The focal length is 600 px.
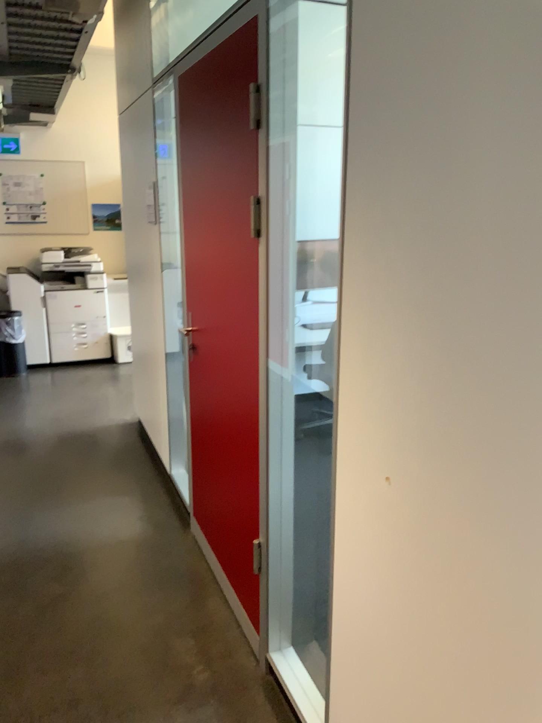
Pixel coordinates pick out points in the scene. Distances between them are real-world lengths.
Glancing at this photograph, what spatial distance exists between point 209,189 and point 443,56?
4.67 ft

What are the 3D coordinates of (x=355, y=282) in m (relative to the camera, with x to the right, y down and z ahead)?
(0.19, -0.15, 1.30)

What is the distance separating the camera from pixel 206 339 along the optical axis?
2.50 m

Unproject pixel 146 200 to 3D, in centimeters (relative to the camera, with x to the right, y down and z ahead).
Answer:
(-66, -82, 324)

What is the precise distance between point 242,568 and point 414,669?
1.20m

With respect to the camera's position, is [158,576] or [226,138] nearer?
[226,138]

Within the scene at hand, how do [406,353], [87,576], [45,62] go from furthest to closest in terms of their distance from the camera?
[45,62]
[87,576]
[406,353]

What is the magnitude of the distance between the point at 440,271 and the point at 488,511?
399mm

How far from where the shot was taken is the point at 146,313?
3.50m

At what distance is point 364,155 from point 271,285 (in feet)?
2.11

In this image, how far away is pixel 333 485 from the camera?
1.48 meters

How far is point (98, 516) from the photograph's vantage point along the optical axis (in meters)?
3.11

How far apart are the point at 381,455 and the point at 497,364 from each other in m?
0.42

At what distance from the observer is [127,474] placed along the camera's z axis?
3.60 meters

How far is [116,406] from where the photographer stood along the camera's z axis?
4.72m

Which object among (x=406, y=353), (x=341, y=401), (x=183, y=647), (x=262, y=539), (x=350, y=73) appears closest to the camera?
(x=406, y=353)

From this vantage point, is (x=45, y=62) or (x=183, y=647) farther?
(x=45, y=62)

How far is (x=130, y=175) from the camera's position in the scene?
327cm

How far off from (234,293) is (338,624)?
3.68 feet

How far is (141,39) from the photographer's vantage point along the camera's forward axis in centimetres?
309

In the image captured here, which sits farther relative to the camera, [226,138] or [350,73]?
[226,138]

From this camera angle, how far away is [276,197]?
1734 mm

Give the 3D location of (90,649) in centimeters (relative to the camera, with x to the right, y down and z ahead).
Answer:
(-65, 108, 220)
